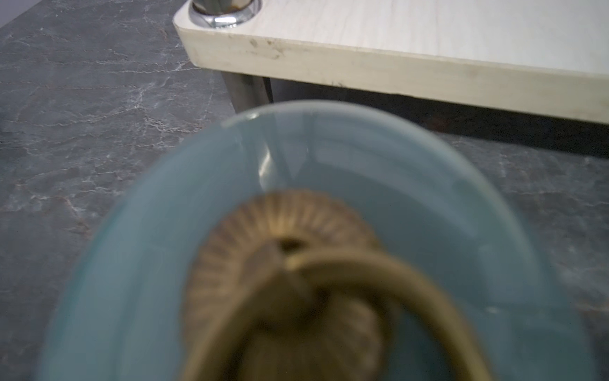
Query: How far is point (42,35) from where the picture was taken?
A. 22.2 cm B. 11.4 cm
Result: A. 22.2 cm
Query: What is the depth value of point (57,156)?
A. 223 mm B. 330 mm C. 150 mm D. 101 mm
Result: C. 150 mm
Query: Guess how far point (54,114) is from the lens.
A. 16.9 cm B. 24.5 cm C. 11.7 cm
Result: A. 16.9 cm
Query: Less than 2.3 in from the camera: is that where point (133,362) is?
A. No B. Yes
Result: A. No
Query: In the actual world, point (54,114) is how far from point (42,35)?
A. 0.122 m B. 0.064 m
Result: A. 0.122 m
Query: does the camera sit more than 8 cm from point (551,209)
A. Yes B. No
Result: A. Yes
